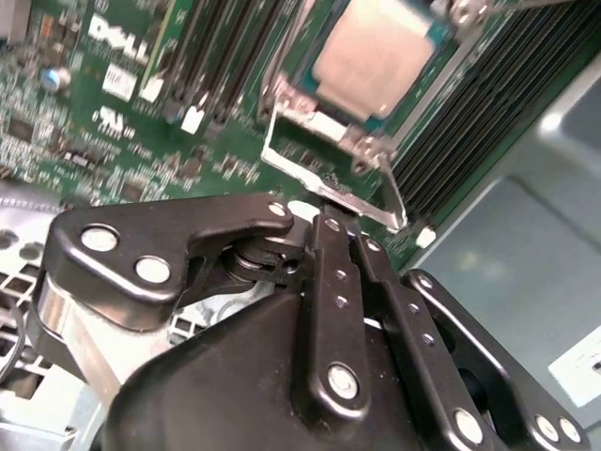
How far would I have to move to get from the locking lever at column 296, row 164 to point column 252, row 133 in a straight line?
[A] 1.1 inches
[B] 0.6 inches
A

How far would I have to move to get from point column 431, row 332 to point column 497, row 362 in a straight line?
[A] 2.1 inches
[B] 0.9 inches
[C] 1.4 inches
B

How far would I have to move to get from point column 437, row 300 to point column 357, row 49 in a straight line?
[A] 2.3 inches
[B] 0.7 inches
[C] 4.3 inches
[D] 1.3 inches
C

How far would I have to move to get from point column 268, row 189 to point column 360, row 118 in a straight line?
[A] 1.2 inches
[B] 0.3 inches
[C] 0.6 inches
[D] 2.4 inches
D

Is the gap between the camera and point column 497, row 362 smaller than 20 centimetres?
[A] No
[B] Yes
B

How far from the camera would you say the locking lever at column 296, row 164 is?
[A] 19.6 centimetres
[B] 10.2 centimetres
A

